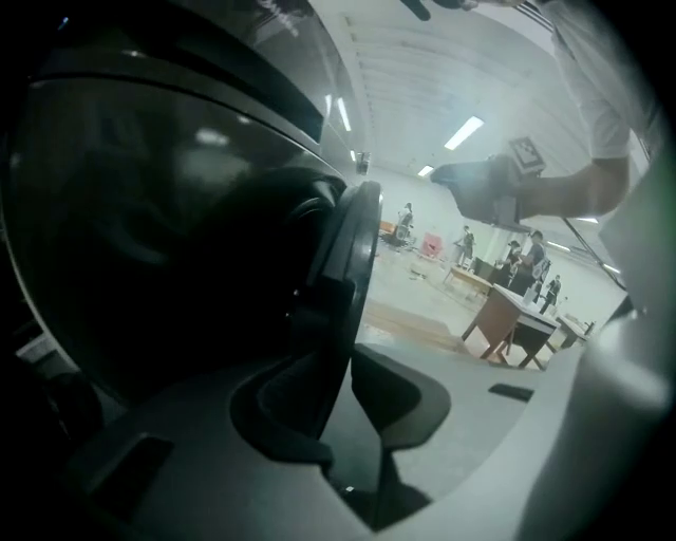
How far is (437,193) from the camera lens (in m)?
5.52

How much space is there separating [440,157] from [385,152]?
6.056 feet

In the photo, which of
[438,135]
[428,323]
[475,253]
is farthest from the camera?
[475,253]

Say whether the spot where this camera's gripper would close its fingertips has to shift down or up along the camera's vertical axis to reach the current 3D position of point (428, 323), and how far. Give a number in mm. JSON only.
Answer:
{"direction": "down", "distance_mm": 559}

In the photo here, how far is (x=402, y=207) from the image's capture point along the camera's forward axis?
5982 mm

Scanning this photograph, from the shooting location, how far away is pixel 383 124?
2.87m

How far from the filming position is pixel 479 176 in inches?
7.69

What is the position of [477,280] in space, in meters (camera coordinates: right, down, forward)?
(3.162, 0.293, 2.995)

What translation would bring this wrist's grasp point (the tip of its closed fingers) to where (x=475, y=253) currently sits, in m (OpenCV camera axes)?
(6.115, -0.722, 5.816)

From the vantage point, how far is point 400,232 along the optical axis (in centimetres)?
585.3

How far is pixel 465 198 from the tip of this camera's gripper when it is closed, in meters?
0.35

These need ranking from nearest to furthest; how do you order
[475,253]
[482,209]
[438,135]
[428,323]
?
[482,209]
[428,323]
[438,135]
[475,253]

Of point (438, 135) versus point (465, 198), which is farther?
point (438, 135)

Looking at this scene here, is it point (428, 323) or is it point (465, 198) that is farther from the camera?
point (428, 323)

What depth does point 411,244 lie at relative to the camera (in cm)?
635.4

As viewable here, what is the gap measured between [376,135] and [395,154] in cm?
126.0

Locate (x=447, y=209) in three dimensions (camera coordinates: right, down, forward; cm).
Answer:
(445.2, -242.1, 569.9)

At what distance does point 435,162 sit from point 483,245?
4.52 m

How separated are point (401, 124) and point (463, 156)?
1.80 meters

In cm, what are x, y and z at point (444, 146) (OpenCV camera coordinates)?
(249.3, -292.3, 287.6)

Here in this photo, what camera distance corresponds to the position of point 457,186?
0.811ft

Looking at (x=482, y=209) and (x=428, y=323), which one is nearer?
(x=482, y=209)

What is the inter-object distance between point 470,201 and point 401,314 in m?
1.57

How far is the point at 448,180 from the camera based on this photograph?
238mm

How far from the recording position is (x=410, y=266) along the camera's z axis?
4.11m

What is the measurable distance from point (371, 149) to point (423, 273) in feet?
14.24
